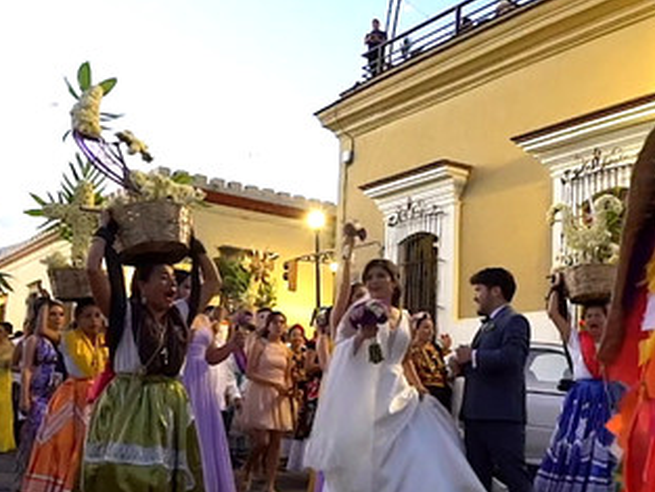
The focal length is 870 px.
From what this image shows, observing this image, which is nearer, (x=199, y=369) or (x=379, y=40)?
(x=199, y=369)

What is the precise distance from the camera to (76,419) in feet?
23.9

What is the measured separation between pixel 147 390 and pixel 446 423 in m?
2.02

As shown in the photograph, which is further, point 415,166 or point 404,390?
point 415,166

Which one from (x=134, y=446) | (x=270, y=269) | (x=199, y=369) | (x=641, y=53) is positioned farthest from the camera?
(x=270, y=269)

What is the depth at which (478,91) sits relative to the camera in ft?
48.4

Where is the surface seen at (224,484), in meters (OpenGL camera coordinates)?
(-0.78, -1.87, -6.80)

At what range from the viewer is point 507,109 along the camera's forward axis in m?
14.0

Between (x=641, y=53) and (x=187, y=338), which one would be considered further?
(x=641, y=53)

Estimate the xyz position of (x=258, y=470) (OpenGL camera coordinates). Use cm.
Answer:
(-82, -274, -1060)

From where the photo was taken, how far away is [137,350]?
5.22m

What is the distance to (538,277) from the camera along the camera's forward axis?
499 inches

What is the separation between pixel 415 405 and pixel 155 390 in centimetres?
176

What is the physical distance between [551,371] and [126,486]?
513 centimetres

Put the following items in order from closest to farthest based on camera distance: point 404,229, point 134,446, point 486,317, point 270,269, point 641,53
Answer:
1. point 134,446
2. point 486,317
3. point 641,53
4. point 404,229
5. point 270,269

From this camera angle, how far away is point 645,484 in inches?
60.7

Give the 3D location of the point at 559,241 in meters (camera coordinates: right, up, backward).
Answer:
(3.34, 0.07, -12.13)

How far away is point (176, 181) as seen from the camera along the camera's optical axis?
20.6 feet

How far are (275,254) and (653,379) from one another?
26111 mm

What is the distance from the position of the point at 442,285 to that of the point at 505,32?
4217 mm

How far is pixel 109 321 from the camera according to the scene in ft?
17.1

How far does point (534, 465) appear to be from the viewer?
8.26 metres

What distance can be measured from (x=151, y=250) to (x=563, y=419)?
414 cm
